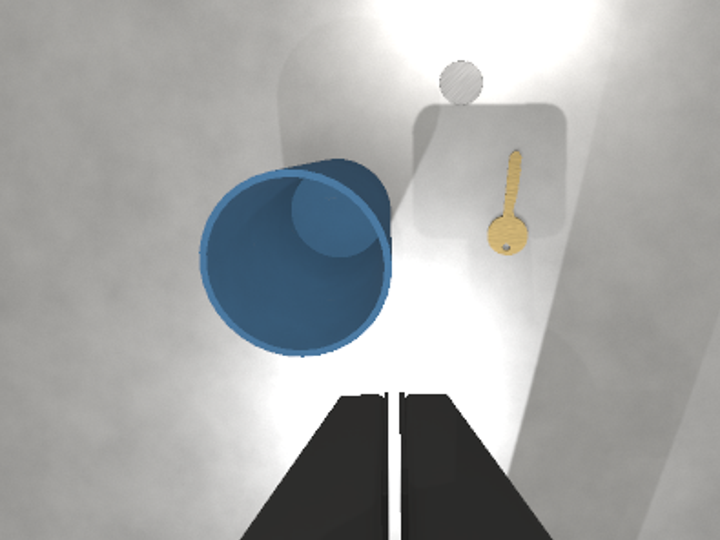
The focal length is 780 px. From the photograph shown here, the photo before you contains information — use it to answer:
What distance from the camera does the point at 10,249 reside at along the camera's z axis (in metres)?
0.446

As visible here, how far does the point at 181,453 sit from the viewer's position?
46.8 centimetres

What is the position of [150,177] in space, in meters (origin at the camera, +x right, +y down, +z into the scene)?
(-0.111, -0.049, 0.421)

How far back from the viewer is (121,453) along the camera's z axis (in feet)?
1.555

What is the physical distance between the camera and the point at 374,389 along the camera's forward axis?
43.8 centimetres

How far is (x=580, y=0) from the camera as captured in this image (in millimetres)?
362

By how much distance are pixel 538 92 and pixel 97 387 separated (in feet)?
0.971

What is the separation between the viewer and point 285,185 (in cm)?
37.8

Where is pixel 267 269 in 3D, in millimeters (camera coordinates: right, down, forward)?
(-43, -1, 371)

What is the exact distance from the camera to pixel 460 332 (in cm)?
42.1

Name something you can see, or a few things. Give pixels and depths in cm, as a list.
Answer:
- key [507,221]: 39.6 cm
- coin [462,83]: 38.0 cm
- cup [299,256]: 40.1 cm

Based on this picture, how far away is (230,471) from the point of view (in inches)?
18.38
